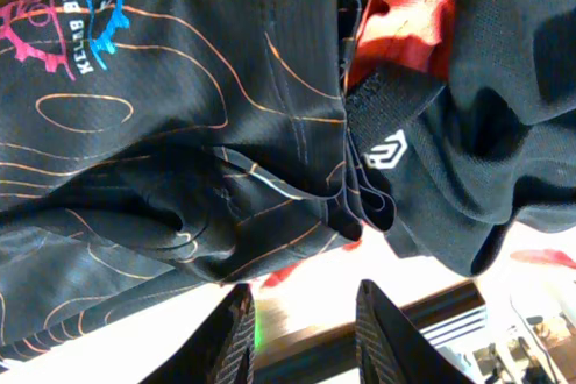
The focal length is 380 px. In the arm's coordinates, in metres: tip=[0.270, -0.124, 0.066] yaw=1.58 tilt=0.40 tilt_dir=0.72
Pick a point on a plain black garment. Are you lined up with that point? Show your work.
Plain black garment: at (542, 139)
Going straight down, the gripper lands at: (258, 156)
Error right in the image: about 0.100 m
Error up in the image: about 0.009 m
Image right, in the arm's axes = (cos(yaw), sin(yaw)) = (cos(1.58), sin(1.58)) = (-0.009, 1.000)
Image up, in the arm's axes = (-sin(yaw), cos(yaw)) = (-1.000, -0.009)
Move = error right * image right + error up * image up = 0.100 * (-0.009, 1.000) + 0.009 * (-1.000, -0.009) = (-0.010, 0.100) m
Target = tip + move = (0.270, -0.124) + (-0.010, 0.100) = (0.260, -0.024) m
Length of the move = sqrt((-0.010)^2 + 0.100^2) = 0.100 m
Lined up (within 0.02 m)? 0.100 >= 0.02, so no
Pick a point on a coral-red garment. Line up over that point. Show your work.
Coral-red garment: at (405, 33)
Going straight down, the gripper lands at: (258, 156)
Error right in the image: about 0.052 m
Error up in the image: about 0.042 m
Image right, in the arm's axes = (cos(yaw), sin(yaw)) = (cos(1.58), sin(1.58)) = (-0.009, 1.000)
Image up, in the arm's axes = (-sin(yaw), cos(yaw)) = (-1.000, -0.009)
Move = error right * image right + error up * image up = 0.052 * (-0.009, 1.000) + 0.042 * (-1.000, -0.009) = (-0.042, 0.052) m
Target = tip + move = (0.270, -0.124) + (-0.042, 0.052) = (0.228, -0.072) m
Length of the move = sqrt((-0.042)^2 + 0.052^2) = 0.067 m
Lined up before moving (within 0.02 m)? 0.067 >= 0.02, so no
